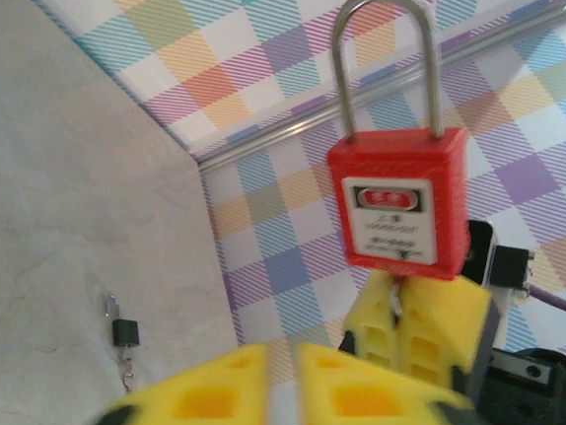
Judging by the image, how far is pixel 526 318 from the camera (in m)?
0.699

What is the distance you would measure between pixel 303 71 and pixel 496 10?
43.9cm

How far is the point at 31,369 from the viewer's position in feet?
1.013

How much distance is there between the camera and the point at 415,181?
0.109 meters

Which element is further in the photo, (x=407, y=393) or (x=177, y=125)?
(x=177, y=125)

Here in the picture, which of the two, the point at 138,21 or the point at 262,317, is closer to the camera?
the point at 138,21

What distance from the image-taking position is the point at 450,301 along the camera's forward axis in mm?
139

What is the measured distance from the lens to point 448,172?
104 mm

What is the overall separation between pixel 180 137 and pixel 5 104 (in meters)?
0.514

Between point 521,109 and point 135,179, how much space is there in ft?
2.612

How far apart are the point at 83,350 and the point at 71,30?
499 millimetres

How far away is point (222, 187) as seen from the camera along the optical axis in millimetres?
982

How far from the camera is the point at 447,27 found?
2.766 feet

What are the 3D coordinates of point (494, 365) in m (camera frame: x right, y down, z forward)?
(0.102, 0.074, 0.185)

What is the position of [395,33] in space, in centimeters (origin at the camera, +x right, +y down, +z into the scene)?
(23.7, -37.7, 81.8)

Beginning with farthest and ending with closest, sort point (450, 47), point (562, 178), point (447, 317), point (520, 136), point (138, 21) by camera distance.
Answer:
point (450, 47)
point (520, 136)
point (562, 178)
point (138, 21)
point (447, 317)

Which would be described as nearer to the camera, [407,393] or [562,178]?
[407,393]

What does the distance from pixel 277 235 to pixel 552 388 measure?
0.736m

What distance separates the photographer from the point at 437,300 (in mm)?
137

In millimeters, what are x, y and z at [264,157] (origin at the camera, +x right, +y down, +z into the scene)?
(-46, -138, 978)

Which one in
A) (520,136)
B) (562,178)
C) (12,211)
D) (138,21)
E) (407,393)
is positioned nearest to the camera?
(407,393)

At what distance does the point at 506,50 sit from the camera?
2.920 ft

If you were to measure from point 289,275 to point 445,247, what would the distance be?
2.457ft
